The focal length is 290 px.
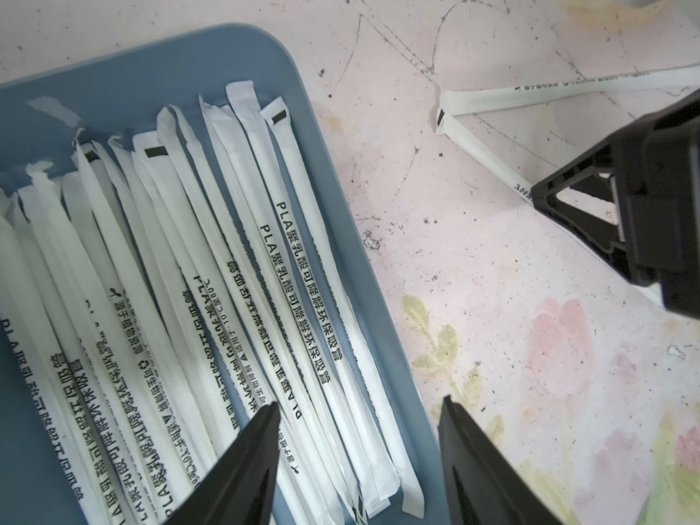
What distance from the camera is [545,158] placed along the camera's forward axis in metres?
0.195

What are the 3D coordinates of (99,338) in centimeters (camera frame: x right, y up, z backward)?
(-12.4, -3.6, -15.3)

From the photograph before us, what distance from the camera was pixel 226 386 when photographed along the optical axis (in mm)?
167

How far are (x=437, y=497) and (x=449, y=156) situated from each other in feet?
0.621

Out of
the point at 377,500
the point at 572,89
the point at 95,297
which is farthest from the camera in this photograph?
the point at 572,89

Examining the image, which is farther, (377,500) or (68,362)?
(377,500)

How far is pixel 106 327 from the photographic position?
152 mm

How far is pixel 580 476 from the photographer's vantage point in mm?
200

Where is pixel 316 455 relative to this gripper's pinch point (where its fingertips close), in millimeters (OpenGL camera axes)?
(-22, -53, -72)

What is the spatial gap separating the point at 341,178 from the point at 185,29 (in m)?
0.117

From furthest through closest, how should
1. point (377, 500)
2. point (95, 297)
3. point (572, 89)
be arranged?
point (572, 89)
point (377, 500)
point (95, 297)

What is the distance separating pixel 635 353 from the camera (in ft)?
0.672

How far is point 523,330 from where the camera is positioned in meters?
0.193

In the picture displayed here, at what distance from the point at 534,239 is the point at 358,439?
0.165 metres

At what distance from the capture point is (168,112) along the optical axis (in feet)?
0.519

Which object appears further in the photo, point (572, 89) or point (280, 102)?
point (572, 89)

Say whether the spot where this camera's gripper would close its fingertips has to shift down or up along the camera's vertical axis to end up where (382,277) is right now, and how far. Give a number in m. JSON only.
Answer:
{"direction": "up", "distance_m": 0.040}

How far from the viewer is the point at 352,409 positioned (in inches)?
6.78

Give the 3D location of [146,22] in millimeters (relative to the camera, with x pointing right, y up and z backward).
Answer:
(-113, 126, -166)

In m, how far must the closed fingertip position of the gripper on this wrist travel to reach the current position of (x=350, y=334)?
0.077

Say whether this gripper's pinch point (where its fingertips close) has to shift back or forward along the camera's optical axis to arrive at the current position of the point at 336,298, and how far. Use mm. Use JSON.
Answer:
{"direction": "forward", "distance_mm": 76}

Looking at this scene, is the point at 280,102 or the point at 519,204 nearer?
the point at 280,102

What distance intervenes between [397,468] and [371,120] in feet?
0.649

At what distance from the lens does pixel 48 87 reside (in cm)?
12.7

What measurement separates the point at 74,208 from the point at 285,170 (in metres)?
0.107

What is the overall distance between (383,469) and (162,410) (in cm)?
12.6

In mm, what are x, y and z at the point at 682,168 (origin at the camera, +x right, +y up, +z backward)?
(121, 32, -100)
